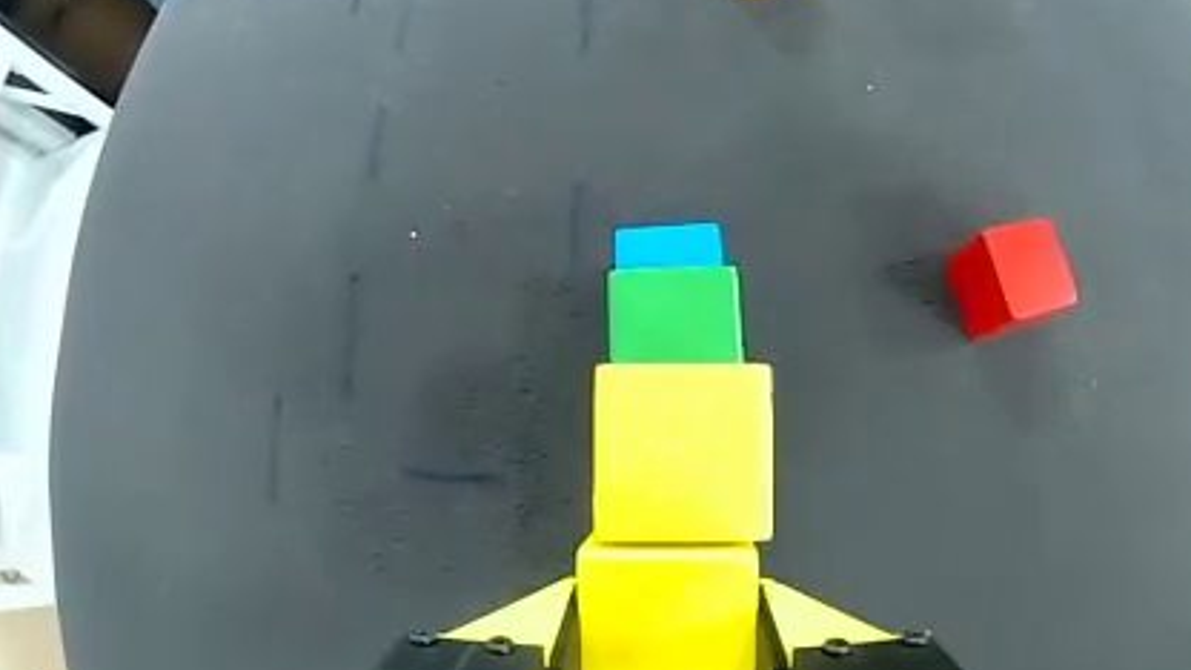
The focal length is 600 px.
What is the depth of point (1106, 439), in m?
0.185
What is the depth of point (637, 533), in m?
0.106
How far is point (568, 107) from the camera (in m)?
0.211
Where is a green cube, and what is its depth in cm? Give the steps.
Pixel: (674, 313)
Opposite edges: (611, 314), (740, 314)
Apparent size = 740 - 611 = 129 px
Real size ~ 2.9 cm
Depth = focal length * real size / apparent size = 600 * 2.9 / 129 = 13.5 cm
